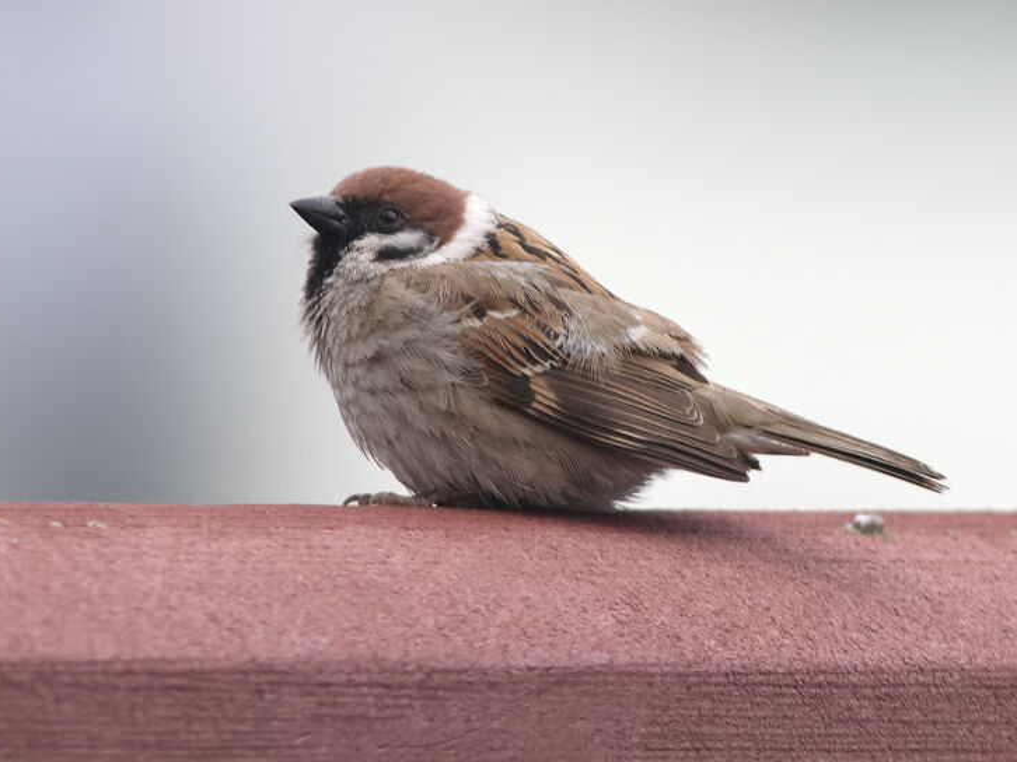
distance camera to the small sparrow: 342 mm
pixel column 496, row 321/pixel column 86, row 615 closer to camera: pixel column 86, row 615
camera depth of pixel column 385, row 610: 244 mm
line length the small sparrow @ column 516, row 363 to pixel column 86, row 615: 127 mm
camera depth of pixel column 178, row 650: 228 mm
